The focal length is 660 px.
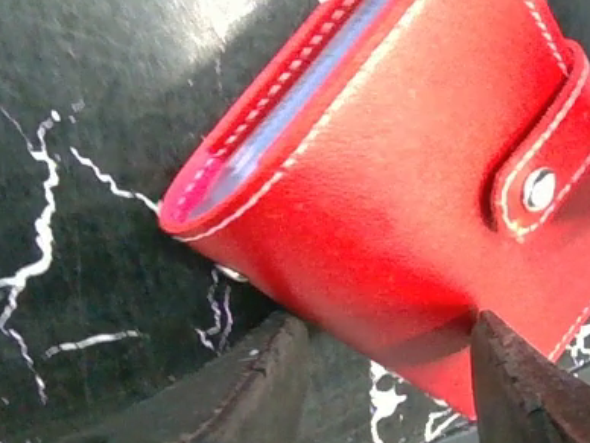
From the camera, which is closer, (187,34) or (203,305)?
(187,34)

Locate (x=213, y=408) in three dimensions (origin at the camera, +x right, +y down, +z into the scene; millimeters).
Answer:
(-10, 25, 88)

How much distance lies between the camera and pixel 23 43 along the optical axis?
107mm

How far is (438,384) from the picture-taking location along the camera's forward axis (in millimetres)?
154

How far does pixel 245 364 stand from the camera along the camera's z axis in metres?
0.105

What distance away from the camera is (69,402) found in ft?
0.449

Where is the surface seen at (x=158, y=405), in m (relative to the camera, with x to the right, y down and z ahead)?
(-0.018, 0.025, 0.091)

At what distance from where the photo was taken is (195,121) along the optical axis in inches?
4.84

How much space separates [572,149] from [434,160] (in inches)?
1.34

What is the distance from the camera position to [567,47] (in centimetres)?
12.4

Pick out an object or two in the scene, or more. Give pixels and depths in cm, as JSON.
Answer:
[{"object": "card holder", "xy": [417, 156], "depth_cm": 11.7}]

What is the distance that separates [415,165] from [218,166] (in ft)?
0.115

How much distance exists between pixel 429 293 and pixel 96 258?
0.065m

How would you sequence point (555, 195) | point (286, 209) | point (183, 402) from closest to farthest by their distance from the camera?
point (183, 402) → point (286, 209) → point (555, 195)

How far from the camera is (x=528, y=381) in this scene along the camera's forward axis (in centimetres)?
9.2

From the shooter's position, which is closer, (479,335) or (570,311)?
(479,335)

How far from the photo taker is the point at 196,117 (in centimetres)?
12.3

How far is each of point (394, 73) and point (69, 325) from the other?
0.249 feet
